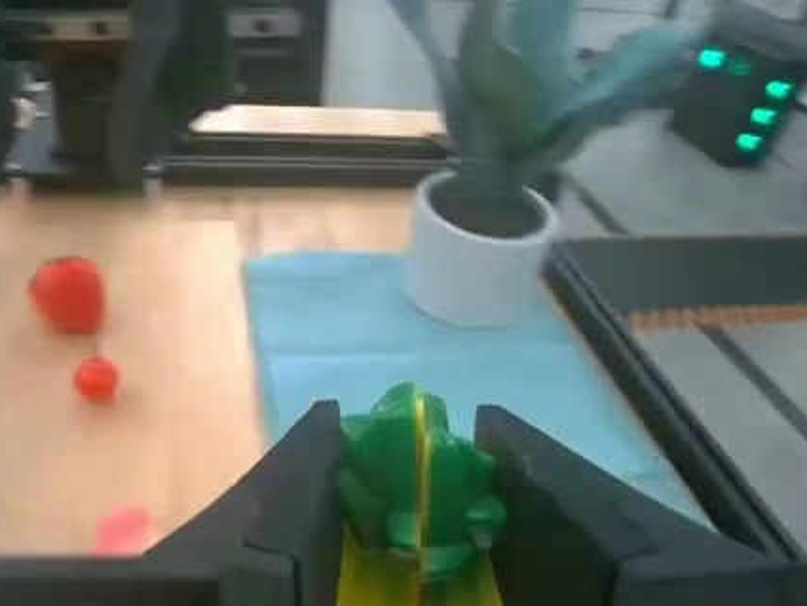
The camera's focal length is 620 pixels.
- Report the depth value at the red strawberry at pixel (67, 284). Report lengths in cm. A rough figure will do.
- 38 cm
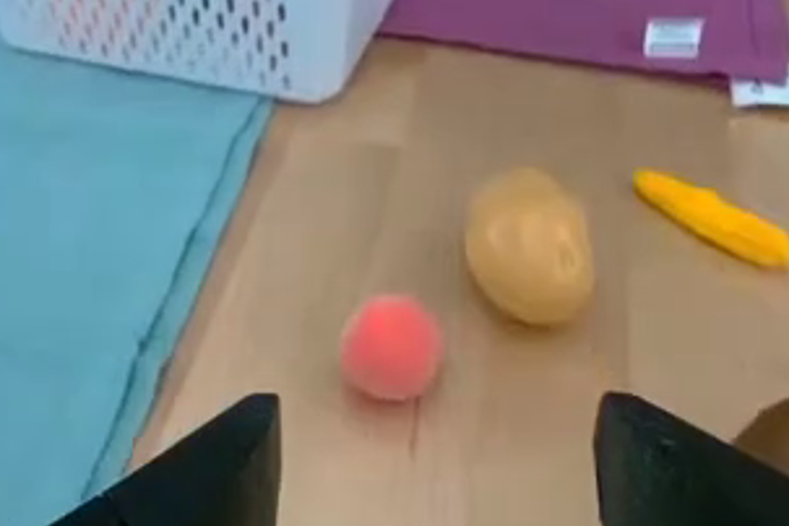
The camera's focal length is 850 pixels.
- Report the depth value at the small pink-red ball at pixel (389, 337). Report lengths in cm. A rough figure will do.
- 25 cm
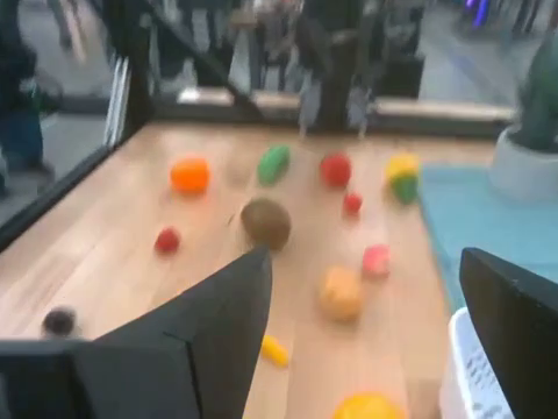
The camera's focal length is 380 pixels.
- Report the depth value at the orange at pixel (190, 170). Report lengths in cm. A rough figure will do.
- 50 cm
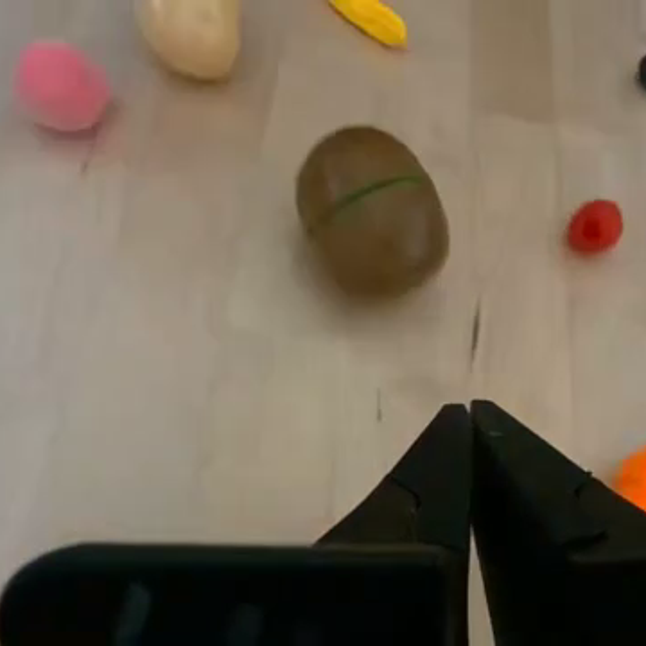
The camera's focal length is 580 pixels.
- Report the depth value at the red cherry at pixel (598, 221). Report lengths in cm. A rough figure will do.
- 25 cm
